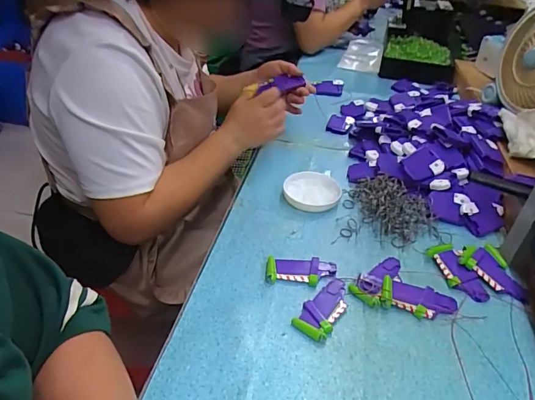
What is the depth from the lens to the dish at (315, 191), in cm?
67.5
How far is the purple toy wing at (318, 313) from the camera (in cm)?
49.2
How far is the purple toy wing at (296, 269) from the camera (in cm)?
53.6
